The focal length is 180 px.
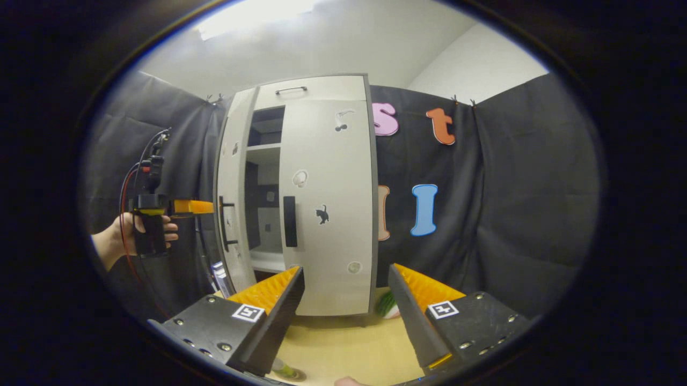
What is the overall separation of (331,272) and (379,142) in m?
0.719

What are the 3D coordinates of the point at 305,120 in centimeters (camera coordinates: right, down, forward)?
(-12.2, -27.3, 48.0)

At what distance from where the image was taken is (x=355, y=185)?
482 millimetres

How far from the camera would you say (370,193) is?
1.584 ft

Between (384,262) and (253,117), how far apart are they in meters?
0.994

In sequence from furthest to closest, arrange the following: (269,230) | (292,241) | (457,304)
1. (269,230)
2. (292,241)
3. (457,304)

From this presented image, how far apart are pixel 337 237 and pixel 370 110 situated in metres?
0.458

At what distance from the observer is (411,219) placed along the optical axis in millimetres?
852

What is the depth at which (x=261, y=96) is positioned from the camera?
18.71 inches

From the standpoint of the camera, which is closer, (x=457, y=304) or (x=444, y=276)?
(x=457, y=304)

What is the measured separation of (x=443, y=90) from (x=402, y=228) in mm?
1617

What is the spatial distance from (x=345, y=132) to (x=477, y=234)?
1036 millimetres

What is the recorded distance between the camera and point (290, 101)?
47.9 centimetres

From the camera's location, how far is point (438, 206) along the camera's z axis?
0.852m

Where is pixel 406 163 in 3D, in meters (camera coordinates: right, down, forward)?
(0.323, -0.201, 0.843)

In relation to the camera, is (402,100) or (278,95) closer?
(278,95)

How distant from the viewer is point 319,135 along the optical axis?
0.481 meters

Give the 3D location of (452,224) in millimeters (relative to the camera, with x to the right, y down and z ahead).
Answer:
(626, 182, 842)

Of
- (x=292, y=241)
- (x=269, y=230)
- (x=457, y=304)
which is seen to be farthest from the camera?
(x=269, y=230)

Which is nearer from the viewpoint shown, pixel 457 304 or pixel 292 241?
pixel 457 304

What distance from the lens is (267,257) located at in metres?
0.597

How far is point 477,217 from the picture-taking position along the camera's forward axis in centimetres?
83.4

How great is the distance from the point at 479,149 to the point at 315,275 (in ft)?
3.942
